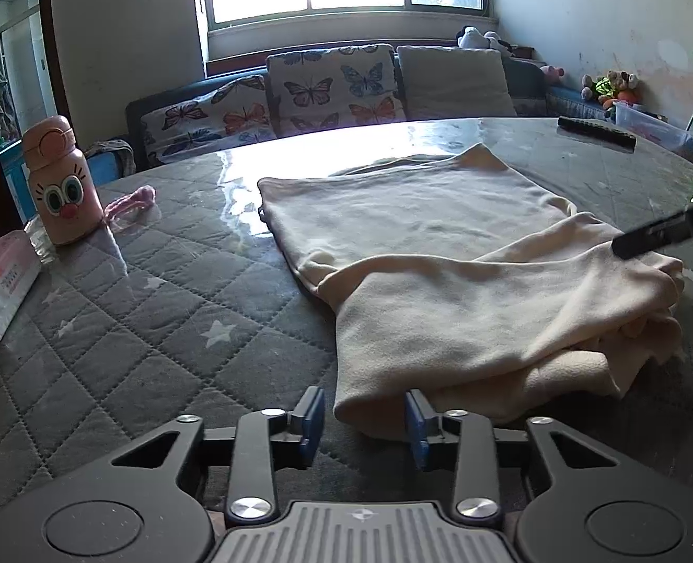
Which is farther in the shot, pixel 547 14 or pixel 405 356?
pixel 547 14

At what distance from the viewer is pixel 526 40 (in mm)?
2163

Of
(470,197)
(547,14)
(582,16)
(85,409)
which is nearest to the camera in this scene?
(85,409)

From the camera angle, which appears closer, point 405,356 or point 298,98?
point 405,356

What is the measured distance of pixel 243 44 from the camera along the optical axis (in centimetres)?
213.3

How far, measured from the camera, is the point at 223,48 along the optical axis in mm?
2112

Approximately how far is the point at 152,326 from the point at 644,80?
225.8cm

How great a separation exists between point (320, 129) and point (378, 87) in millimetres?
358

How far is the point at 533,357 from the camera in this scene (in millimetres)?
170

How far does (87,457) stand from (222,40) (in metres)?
2.63

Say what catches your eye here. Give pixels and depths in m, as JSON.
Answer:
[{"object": "pink bottle", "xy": [61, 181], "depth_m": 0.346}, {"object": "cream cloth", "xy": [446, 270], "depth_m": 0.234}, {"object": "gray quilted desk", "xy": [142, 333], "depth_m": 0.246}]

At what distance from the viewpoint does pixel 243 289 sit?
10.89 inches

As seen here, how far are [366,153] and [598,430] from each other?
1.432 feet

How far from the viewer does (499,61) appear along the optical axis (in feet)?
5.83

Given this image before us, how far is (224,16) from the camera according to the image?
2128 mm

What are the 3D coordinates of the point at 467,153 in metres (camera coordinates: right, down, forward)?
(0.148, -0.160, 0.449)

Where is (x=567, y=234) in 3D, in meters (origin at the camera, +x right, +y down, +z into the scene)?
(0.177, -0.040, 0.277)

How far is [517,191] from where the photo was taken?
0.38 metres
